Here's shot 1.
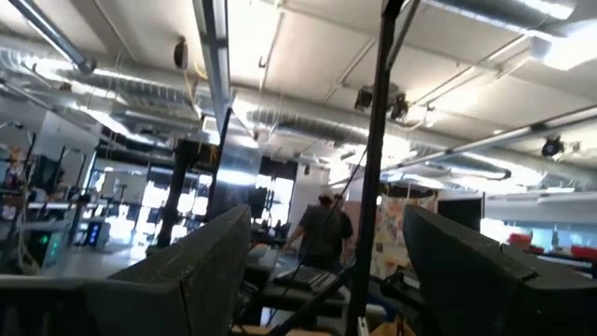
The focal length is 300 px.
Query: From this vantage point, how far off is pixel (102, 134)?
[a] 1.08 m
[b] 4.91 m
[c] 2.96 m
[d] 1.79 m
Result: b
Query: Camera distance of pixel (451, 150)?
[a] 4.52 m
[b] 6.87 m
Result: a
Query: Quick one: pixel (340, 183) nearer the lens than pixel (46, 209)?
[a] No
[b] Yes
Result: a
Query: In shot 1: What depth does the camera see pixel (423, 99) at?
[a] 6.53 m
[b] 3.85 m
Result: b
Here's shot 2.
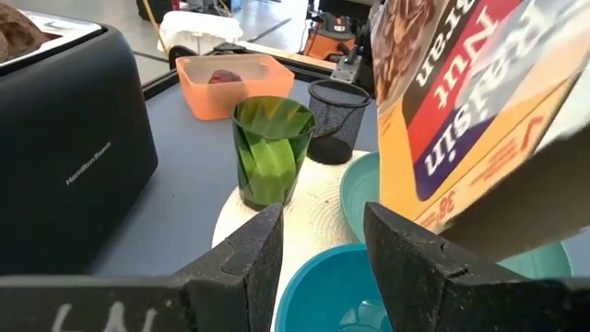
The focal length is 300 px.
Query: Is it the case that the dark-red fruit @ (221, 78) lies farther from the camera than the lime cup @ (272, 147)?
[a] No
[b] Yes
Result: b
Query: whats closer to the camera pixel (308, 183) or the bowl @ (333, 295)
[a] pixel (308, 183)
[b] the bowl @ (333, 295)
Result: b
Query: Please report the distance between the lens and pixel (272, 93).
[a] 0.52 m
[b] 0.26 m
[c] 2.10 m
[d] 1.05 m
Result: a
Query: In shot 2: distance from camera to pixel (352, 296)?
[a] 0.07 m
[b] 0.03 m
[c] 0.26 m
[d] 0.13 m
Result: c
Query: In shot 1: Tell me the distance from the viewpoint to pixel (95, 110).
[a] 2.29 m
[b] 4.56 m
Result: b
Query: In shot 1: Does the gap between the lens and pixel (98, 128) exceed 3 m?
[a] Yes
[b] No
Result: a
